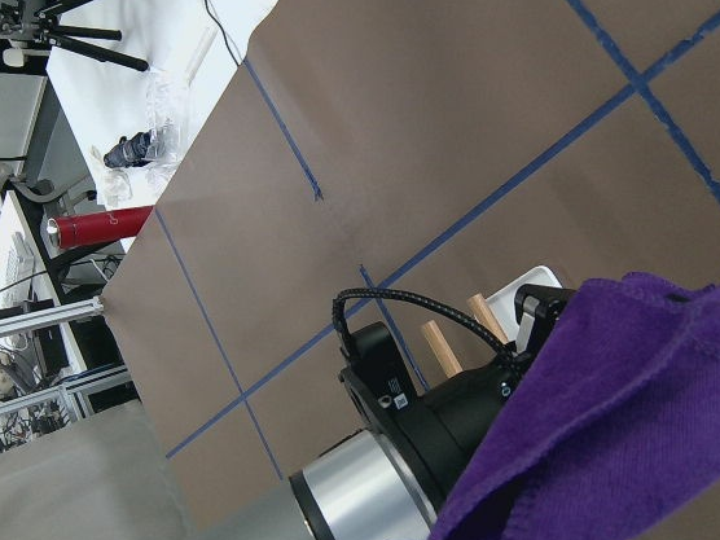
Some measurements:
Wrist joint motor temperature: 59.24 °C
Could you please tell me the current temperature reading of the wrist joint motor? The wrist joint motor temperature is 59.24 °C.
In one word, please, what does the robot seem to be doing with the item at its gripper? Holding
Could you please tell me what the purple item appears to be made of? Soft fabric, like terry cloth
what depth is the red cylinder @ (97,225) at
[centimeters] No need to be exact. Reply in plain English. 124 centimeters.
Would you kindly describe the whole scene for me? A black and silver robot arm reaches over a brown surface marked with lines of blue tape, with a purple cloth at its gripper. Near the gripper are a white object and two light wooden pieces. A red cylinder, some clear plastic and assorted lab equipment can be seen in the background.
